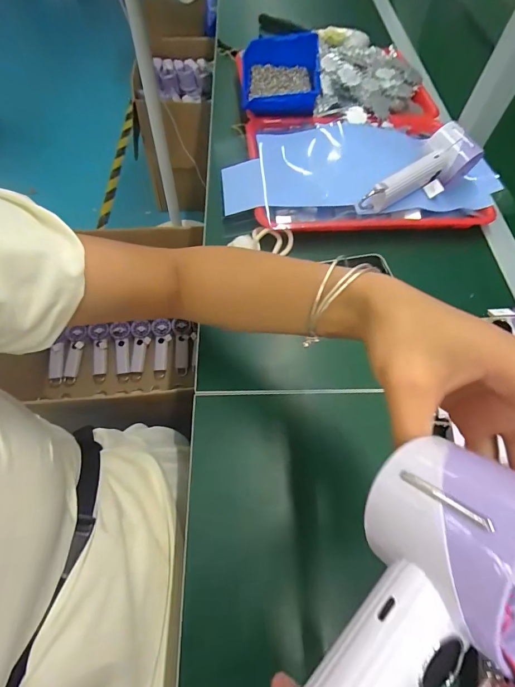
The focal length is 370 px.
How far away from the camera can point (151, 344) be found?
43.97 inches

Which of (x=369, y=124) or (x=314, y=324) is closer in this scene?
(x=314, y=324)

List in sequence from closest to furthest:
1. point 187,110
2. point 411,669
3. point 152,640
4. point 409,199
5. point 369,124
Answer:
1. point 411,669
2. point 152,640
3. point 409,199
4. point 369,124
5. point 187,110

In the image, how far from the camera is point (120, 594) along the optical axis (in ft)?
1.145

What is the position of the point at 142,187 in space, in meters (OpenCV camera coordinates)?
(-0.412, -0.562, 1.314)

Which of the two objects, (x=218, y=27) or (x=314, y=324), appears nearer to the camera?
(x=314, y=324)

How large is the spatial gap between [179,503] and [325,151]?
22.15 inches

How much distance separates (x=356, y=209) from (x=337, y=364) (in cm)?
22.1

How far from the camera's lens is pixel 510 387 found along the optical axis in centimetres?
14.8

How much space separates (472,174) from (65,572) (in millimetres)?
684

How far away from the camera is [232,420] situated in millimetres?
425

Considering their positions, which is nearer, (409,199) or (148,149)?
(409,199)

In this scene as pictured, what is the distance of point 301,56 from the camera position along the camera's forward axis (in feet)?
1.776

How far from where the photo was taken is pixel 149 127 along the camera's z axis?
1093 millimetres

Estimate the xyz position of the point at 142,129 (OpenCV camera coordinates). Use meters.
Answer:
(-0.347, -0.649, 1.107)

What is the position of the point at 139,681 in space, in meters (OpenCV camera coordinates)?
(-0.108, 0.309, 0.334)

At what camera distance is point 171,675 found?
1.138 feet

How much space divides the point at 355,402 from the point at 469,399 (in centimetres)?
19.8

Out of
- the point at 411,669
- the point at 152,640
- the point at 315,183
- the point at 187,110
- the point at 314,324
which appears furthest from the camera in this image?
the point at 187,110

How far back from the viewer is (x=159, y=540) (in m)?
0.394

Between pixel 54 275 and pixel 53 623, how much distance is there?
304mm

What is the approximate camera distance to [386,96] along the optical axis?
0.577 meters

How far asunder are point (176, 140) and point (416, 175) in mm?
831
